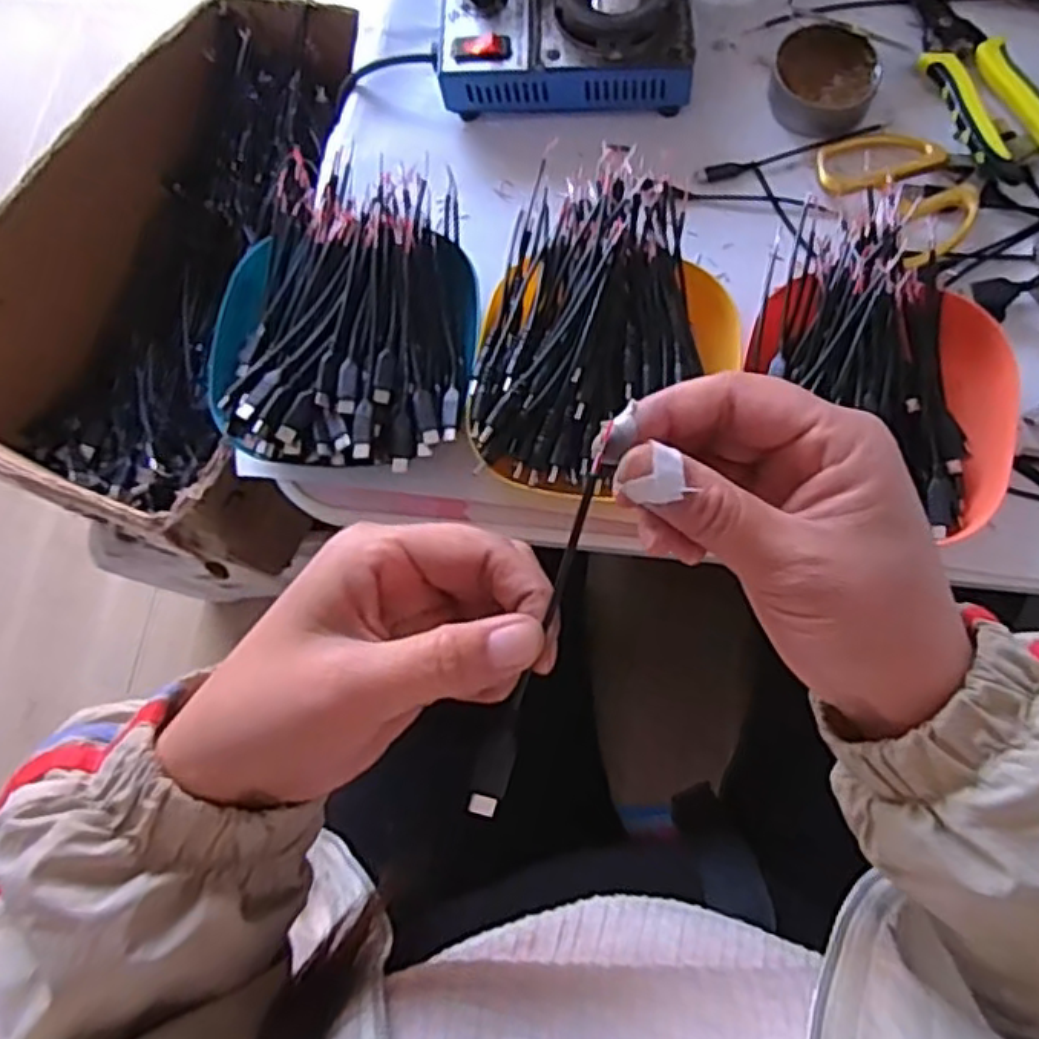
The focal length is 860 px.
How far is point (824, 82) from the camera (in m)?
0.51
